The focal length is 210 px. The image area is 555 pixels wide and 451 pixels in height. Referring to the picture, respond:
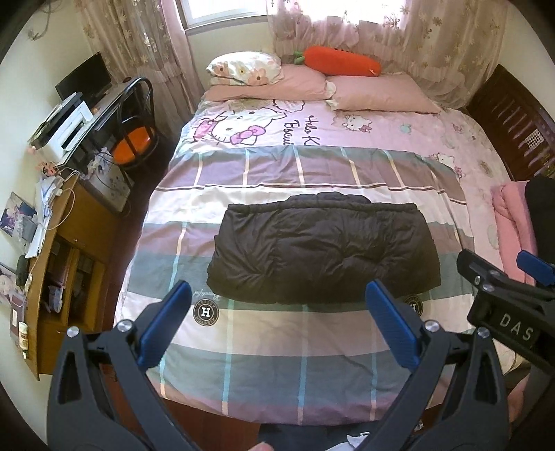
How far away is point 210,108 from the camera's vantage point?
3.345 ft

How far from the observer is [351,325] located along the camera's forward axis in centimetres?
52.2

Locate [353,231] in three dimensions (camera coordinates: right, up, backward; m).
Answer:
(0.189, -0.022, -0.497)

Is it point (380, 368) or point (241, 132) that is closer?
point (380, 368)

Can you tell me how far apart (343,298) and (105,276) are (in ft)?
5.271

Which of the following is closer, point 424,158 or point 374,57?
point 424,158

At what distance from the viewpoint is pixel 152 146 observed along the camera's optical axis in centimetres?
118.3

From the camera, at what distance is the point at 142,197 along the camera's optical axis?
1.484 meters

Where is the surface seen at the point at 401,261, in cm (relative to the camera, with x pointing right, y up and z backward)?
(31.6, -9.8, -46.8)

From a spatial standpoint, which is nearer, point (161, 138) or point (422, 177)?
point (422, 177)

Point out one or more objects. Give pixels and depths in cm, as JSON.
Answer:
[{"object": "bed", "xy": [264, 392], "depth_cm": 44.6}]

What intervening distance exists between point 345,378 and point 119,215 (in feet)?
5.764

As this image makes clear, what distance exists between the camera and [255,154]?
0.818m

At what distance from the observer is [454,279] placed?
522 millimetres

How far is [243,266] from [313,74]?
111.3cm

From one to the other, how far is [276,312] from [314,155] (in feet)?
1.891

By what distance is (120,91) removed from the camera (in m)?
1.012

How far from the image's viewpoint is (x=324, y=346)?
1.651ft
